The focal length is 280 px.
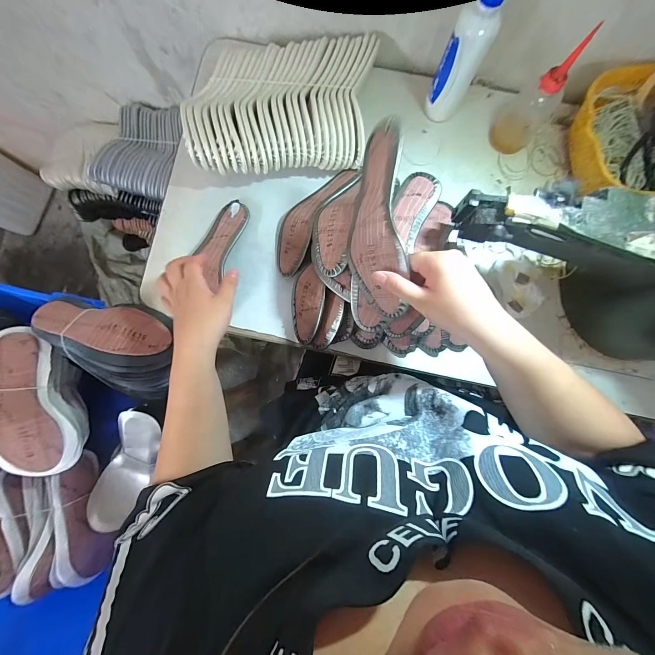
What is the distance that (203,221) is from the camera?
49.7cm

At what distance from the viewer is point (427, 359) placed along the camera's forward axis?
61.8 centimetres

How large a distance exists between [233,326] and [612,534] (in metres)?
0.47

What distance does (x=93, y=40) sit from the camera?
563 millimetres

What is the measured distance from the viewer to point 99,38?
21.92 inches

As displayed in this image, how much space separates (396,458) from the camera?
0.809 feet

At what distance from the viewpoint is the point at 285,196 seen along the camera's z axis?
495 mm

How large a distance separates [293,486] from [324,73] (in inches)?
22.73

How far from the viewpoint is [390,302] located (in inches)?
13.57

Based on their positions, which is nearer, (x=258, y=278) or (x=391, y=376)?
(x=391, y=376)

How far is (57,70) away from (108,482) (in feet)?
3.00

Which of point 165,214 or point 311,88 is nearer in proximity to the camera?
point 311,88

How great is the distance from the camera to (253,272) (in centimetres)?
48.1

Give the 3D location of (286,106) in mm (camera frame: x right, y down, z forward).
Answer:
(-61, -333, 427)

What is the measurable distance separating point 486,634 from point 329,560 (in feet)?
0.47

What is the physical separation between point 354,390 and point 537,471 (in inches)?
8.70

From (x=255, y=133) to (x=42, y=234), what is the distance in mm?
1433

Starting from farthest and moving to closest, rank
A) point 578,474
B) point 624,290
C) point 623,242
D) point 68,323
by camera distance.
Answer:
point 68,323 → point 624,290 → point 623,242 → point 578,474

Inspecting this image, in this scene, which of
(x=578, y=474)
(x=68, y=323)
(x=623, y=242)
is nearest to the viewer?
(x=578, y=474)

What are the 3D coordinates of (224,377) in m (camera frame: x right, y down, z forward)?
(-0.462, 0.224, 1.268)

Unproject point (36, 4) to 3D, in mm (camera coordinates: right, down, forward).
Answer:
(-525, -584, 513)

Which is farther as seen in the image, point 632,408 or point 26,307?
point 26,307

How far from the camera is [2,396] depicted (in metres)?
0.44
